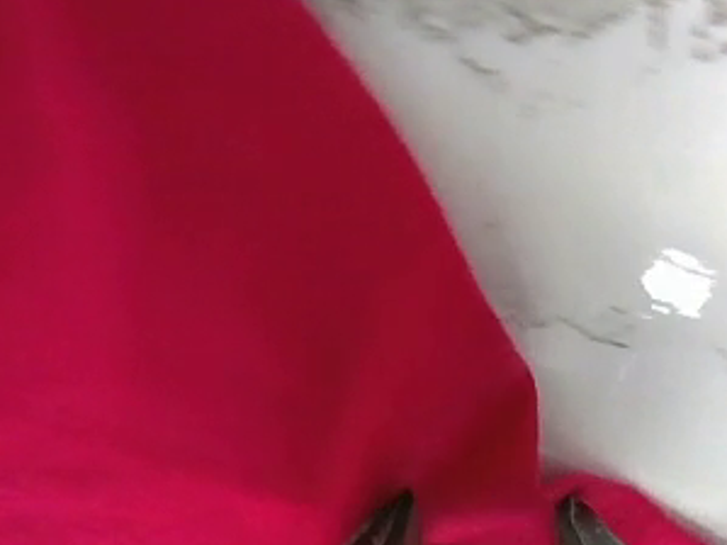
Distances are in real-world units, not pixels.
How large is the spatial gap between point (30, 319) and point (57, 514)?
1.43 inches

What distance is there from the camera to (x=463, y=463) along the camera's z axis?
0.462ft

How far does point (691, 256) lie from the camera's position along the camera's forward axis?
0.395 feet

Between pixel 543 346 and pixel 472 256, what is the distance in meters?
0.02

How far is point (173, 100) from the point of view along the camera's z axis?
11.6 cm

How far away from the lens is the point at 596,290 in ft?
0.41

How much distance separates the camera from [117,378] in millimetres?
138

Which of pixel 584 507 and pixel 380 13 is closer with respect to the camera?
pixel 380 13

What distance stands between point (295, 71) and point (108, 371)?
5.2 centimetres

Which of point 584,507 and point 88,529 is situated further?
point 88,529

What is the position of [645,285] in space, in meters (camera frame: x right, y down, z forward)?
(0.037, 0.002, 0.123)

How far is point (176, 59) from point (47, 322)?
0.04m

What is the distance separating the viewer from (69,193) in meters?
0.12

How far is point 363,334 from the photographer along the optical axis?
0.431 ft

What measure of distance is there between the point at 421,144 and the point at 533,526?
0.07m

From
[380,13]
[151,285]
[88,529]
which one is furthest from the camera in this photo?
[88,529]

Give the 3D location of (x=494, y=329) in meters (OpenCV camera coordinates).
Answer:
(0.018, 0.008, 0.128)

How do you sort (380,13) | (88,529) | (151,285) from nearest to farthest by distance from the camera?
1. (380,13)
2. (151,285)
3. (88,529)

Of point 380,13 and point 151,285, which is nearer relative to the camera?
point 380,13

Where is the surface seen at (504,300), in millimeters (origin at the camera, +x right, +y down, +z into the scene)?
(19, 4, 126)

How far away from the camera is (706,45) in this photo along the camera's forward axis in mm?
107

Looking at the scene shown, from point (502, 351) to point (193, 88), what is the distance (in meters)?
0.05

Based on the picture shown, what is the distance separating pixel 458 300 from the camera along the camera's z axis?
4.99 inches
